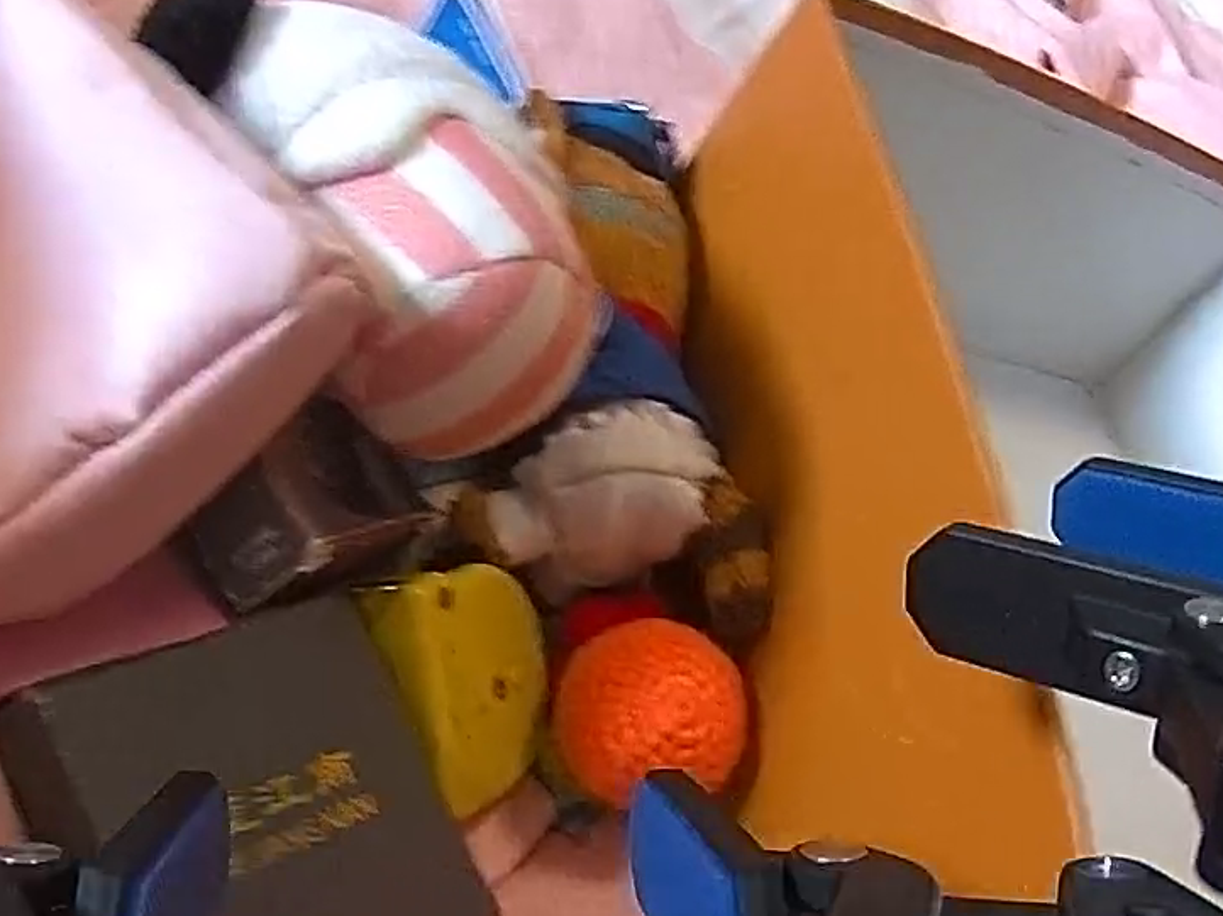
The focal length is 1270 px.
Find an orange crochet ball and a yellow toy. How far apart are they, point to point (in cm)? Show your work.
Orange crochet ball: at (654, 700), depth ≈ 24.9 cm
Yellow toy: at (458, 684), depth ≈ 25.0 cm
Gap across the image ≈ 3.9 cm
Depth gap = 25.0 - 24.9 = 0.1 cm
Distance = √(gap across the image² + depth gap²) = √(3.9² + 0.1²) = 3.9 cm
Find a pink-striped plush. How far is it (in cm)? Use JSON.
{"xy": [426, 248], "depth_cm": 21.0}
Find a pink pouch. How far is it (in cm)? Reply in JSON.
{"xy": [49, 315], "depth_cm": 19.1}
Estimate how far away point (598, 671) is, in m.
0.257
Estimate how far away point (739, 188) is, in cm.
29.7
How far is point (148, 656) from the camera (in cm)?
21.8
